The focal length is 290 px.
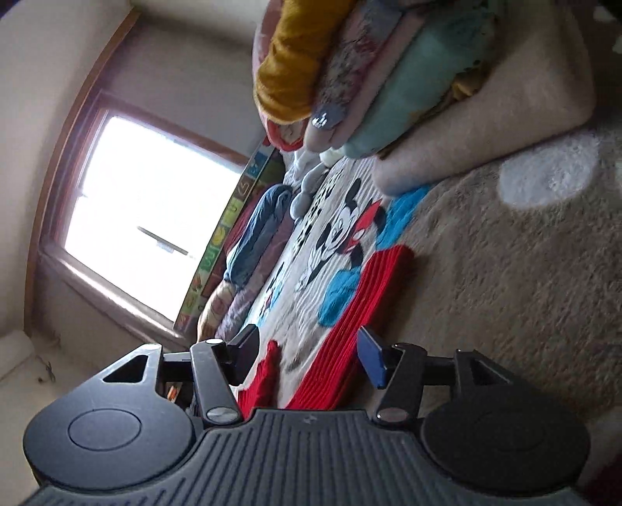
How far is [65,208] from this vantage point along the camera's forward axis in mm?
1700

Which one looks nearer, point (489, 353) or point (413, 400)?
point (413, 400)

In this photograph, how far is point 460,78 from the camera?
0.131 meters

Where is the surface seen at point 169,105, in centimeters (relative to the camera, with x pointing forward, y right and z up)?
(160.6, -93.6, 107.2)

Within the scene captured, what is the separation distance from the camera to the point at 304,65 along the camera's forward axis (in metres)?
0.171

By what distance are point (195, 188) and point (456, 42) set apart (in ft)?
6.435

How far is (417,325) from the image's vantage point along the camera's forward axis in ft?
0.510

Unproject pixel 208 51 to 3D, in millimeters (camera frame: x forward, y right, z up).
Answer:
(1540, -686, 1467)

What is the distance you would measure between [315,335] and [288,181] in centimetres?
120.0

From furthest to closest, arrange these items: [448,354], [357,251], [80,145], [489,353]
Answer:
[80,145], [357,251], [448,354], [489,353]

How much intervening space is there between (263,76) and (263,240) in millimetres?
1190

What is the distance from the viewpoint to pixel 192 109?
1630 mm

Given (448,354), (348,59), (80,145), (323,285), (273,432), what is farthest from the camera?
(80,145)

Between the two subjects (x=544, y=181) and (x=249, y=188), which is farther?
(x=249, y=188)

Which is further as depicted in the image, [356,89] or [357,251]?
[357,251]

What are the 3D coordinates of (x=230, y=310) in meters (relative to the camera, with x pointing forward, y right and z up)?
(1.454, -0.396, -0.244)

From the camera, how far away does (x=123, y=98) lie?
154.7 cm

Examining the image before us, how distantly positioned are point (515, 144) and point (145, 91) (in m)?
2.228

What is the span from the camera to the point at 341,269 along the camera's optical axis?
0.342 meters

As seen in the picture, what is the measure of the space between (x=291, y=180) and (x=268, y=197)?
0.463 ft

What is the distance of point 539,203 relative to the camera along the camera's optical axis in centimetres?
10.1

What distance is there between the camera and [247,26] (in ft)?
4.174

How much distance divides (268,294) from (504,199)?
2.914 ft
